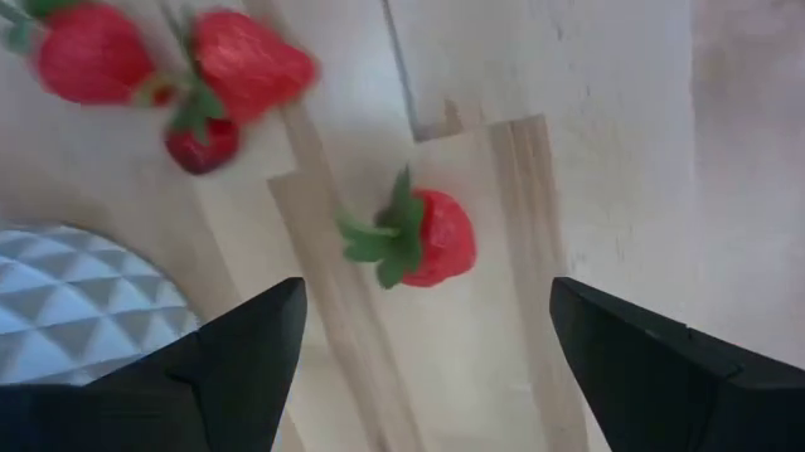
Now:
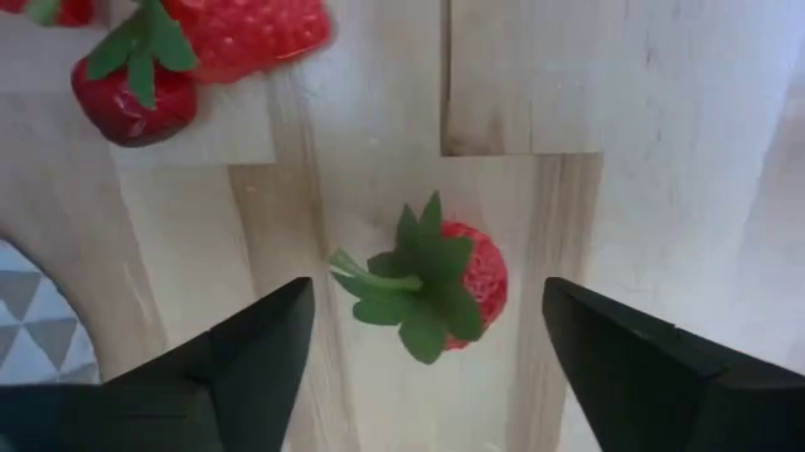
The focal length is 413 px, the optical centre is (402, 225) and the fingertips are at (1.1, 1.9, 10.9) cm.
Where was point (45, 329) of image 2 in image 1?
[170, 314]
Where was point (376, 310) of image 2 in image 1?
[365, 250]
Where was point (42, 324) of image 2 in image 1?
[166, 309]
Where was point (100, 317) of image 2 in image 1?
[202, 305]
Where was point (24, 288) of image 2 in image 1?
[152, 286]
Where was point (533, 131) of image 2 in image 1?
[481, 109]
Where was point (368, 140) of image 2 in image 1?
[359, 141]
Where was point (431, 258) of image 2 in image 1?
[405, 214]
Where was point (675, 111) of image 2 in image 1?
[596, 69]
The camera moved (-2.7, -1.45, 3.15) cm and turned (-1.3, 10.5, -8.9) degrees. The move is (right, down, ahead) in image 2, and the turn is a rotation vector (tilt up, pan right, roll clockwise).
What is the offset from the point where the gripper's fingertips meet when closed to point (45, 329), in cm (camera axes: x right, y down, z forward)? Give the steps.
Same point in image 1: (170, 314)
Lens distortion: small
Without the rotation = (170, 314) rotated by (1.3, -10.5, 8.9) degrees = (47, 268)
Disparity in y = 268 - 329 = -61 px
Pixels from centre = 268 - 225 = 43 px
Depth = (focal length * move down - pixels from centre * move ahead) / disparity = (413 * (-1.45) - 43 * 3.15) / (-61) = (-598.85 - 135.45) / (-61) = -734.3 / (-61) = 12.0 cm
Right of the camera = (x - centre x) * depth / focal length = (45 - 402) * 12.0 / 413 = -10.4 cm
Down from the camera = (y - centre y) * depth / focal length = (329 - 225) * 12.0 / 413 = 3.0 cm
Offset = (right, down, depth) - fingertips = (-10.4, 3.0, 12.0) - (1.1, 1.9, 10.9) = (-11.5, 1.1, 1.1) cm
If I closed now, would that point be between the fingertips? no
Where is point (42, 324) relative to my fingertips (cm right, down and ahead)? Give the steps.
Same point in image 1: (166, 309)
Lens distortion: small
Without the rotation = (166, 309) rotated by (1.3, -10.5, 8.9) degrees = (42, 261)
Disparity in y = 261 - 324 = -63 px
Pixels from centre = 261 - 225 = 36 px
Depth = (focal length * move down - pixels from centre * move ahead) / disparity = (413 * (-1.45) - 36 * 3.15) / (-63) = (-598.85 - 113.4) / (-63) = -712.25 / (-63) = 11.3 cm
Right of the camera ~ -10.0 cm
Down from the camera ~ 2.7 cm
Offset = (right, down, depth) - fingertips = (-10.0, 2.7, 11.3) - (1.1, 1.9, 10.9) = (-11.1, 0.8, 0.4) cm
If I closed now, would that point be between the fingertips? no
